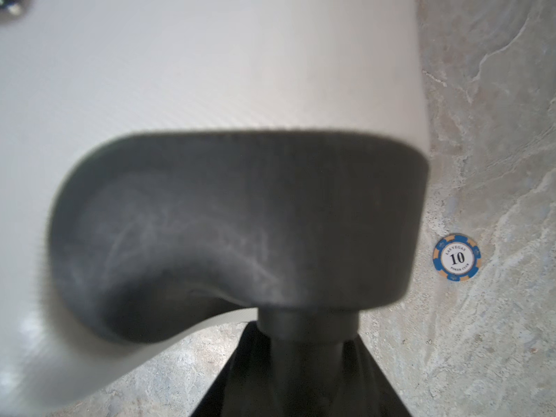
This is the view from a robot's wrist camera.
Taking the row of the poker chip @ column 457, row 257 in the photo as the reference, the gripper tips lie below it.
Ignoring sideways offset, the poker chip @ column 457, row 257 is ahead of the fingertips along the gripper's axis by 0.120 m.
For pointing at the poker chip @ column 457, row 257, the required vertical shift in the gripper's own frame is down.
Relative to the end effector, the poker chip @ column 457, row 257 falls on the right.
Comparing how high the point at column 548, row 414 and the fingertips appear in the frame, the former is lower.
